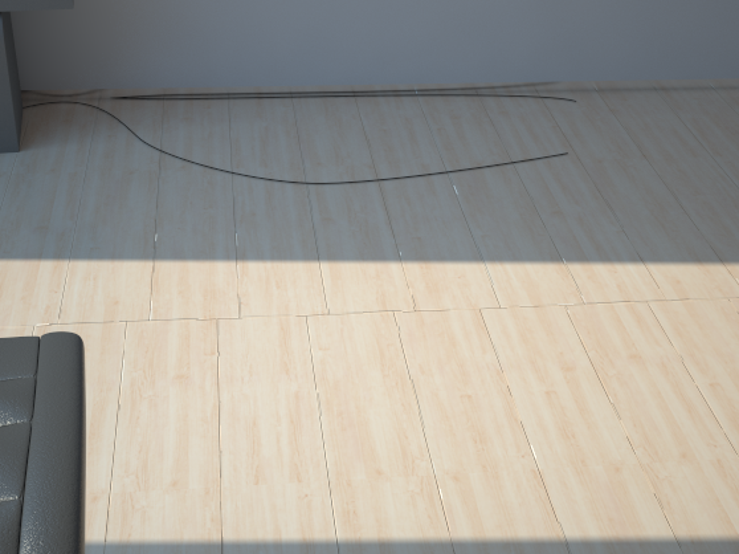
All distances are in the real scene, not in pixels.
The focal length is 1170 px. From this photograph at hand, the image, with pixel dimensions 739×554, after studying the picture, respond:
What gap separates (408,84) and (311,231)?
1.21 meters

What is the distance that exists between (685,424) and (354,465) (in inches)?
33.6

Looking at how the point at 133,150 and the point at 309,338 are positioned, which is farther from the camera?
the point at 133,150

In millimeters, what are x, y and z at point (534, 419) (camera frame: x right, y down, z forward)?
(415, 358, 2945)

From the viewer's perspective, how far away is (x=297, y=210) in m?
3.86

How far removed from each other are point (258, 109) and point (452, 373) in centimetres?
183

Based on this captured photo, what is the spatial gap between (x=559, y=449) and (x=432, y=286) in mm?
793

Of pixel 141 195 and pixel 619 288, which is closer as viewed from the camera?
pixel 619 288

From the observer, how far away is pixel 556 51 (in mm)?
4731

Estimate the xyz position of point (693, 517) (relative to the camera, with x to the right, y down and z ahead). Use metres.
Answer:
(0.74, 0.55, 2.65)

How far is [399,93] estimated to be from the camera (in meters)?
4.74

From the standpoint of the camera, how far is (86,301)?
132 inches

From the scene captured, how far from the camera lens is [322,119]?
4496 millimetres

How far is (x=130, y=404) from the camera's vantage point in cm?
294

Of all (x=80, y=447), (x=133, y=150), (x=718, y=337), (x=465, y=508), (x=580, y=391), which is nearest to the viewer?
(x=80, y=447)

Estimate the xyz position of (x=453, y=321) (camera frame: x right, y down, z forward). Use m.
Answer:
(0.24, 0.13, 3.32)

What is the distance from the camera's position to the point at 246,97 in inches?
183

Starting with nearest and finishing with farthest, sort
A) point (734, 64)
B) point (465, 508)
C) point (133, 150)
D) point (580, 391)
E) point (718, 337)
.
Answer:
1. point (465, 508)
2. point (580, 391)
3. point (718, 337)
4. point (133, 150)
5. point (734, 64)

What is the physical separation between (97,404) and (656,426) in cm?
140

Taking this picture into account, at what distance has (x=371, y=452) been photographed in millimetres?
2815

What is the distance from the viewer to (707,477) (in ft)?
9.10

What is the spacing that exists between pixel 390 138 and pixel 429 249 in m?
0.83

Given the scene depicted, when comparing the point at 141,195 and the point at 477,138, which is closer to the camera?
the point at 141,195
